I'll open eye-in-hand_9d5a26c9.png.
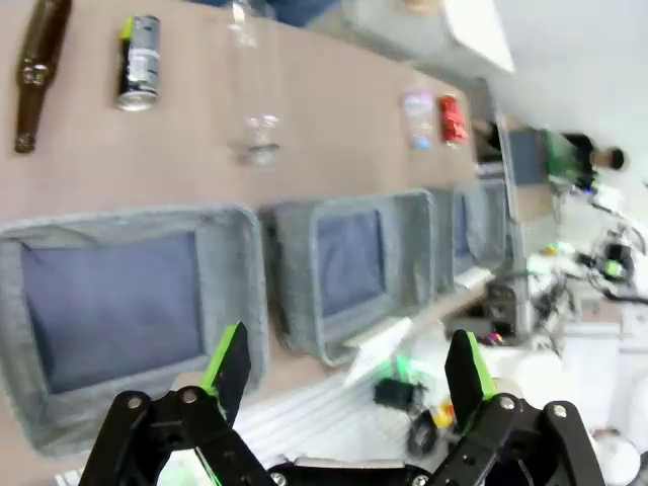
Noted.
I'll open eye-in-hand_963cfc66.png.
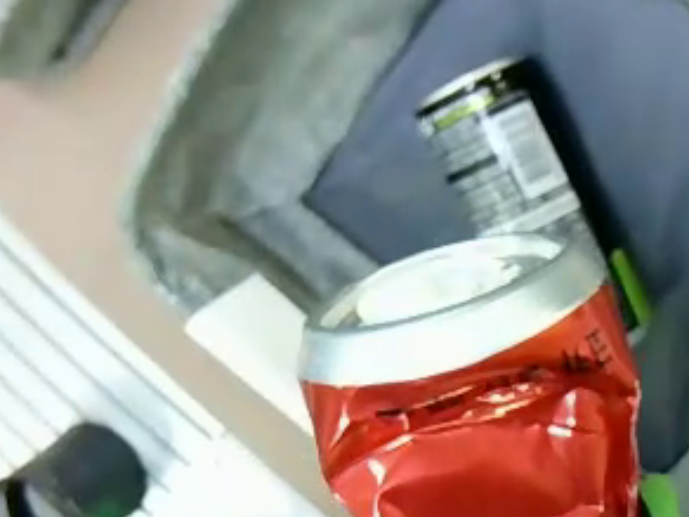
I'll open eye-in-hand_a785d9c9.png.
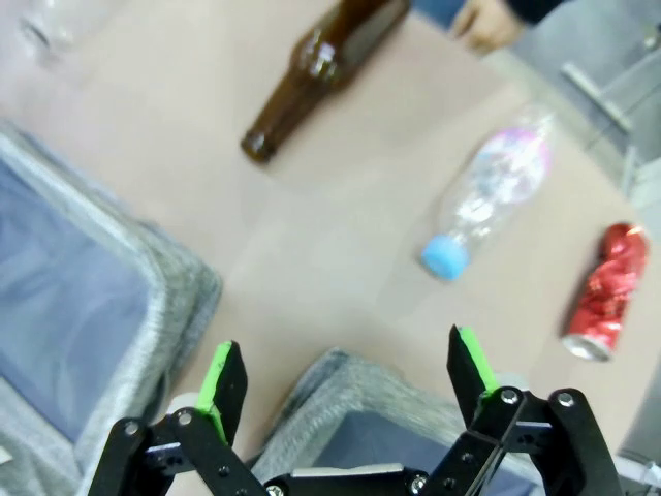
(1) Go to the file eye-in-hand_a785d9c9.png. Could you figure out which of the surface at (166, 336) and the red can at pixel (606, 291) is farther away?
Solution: the red can at pixel (606, 291)
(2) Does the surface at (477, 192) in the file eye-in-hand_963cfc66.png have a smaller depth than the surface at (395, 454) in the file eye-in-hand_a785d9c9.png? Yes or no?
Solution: no
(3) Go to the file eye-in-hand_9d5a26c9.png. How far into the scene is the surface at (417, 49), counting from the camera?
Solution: approximately 7.6 feet
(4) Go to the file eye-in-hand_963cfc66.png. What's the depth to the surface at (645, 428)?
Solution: approximately 1.1 feet
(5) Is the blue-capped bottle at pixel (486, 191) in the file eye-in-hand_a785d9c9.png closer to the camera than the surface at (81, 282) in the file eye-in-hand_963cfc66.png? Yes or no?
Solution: yes
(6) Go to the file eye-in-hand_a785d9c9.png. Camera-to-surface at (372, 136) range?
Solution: approximately 0.9 feet
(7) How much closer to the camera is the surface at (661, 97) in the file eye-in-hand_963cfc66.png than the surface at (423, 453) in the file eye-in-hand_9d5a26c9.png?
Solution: 2.2 feet
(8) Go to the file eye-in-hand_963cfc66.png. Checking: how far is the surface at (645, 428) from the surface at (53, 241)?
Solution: approximately 1.0 feet
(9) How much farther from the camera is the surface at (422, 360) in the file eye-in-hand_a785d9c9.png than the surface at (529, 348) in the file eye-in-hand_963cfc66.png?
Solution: 0.5 feet
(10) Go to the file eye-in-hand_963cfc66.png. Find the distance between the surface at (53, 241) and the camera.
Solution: approximately 1.4 feet
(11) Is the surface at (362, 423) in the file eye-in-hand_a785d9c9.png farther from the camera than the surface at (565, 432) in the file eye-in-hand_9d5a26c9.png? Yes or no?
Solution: yes
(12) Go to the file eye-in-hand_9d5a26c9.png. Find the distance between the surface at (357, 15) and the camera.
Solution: approximately 6.2 feet
